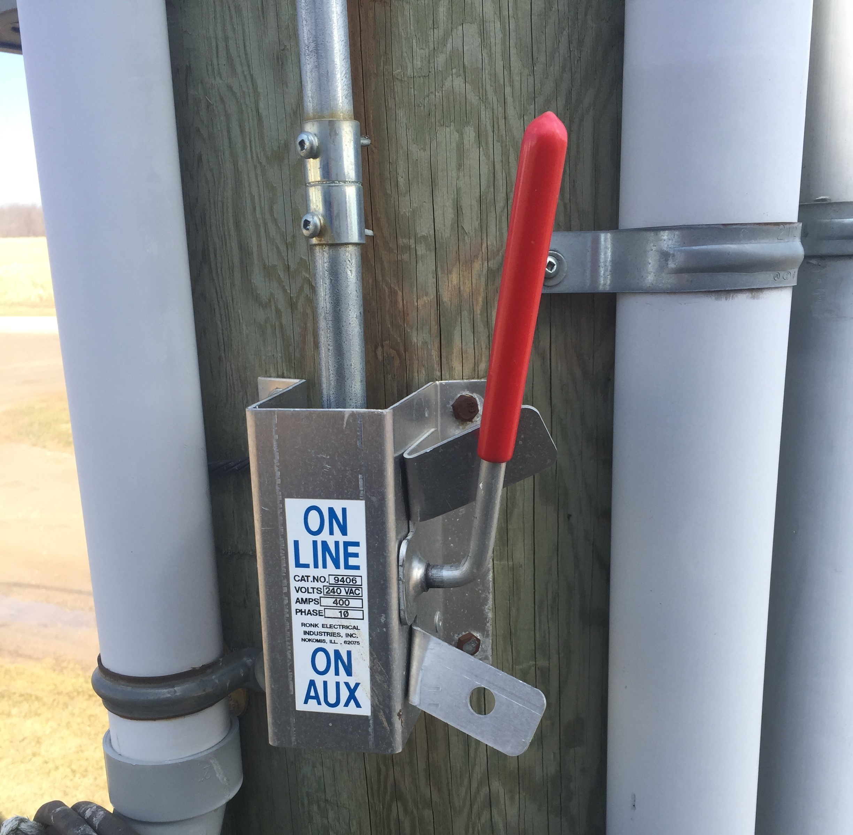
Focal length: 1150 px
Distance of the white label from the lens? Don't use digits.
Answer: Fifty-four centimetres.
Looking at this photo, is the metal latch plate at (455, 691) or the red plastic grip farther from where the picture was taken?
Answer: The metal latch plate.
What is the distance between the camera and the surface at (539, 559)? Don't use digits.
Answer: Sixty-six centimetres.
Is the surface at (488, 16) out past 30 centimetres from the camera? (Y/N)
Answer: Y.
Compute the depth of the conduit coupling at (332, 181) in camera coordinates. Don't use digits.
Answer: Fifty-seven centimetres.
Could you estimate how far the galvanized steel bracket at (379, 534) is from the camera? Don't use digits.
Answer: Fifty-three centimetres.
Report the depth value at the surface at (127, 631). Don't use digits.
Answer: Sixty-five centimetres.
Need depth of the surface at (412, 496) from the camera. Don't use digits.
Answer: Fifty-four centimetres.
